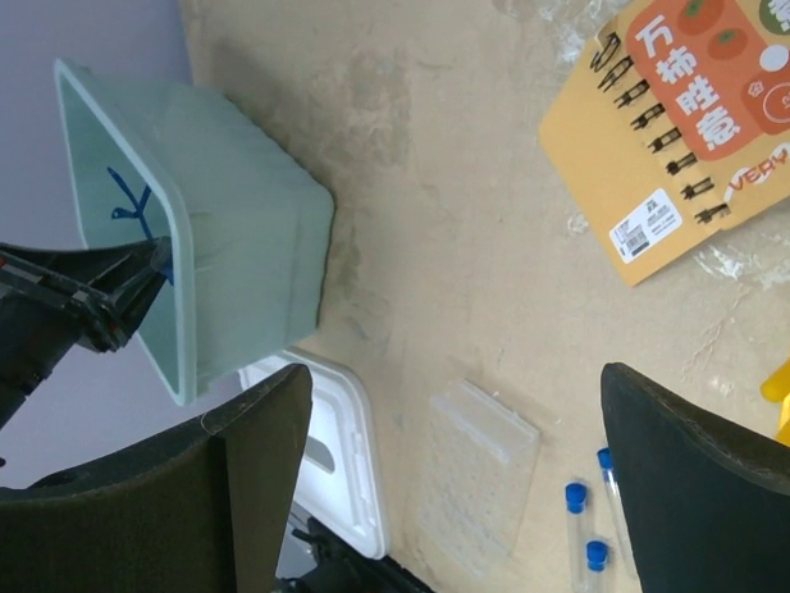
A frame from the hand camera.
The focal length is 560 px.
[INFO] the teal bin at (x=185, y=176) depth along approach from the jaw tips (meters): 0.252
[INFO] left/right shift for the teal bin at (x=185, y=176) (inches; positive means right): -7.9
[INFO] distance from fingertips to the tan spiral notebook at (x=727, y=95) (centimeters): 16.6
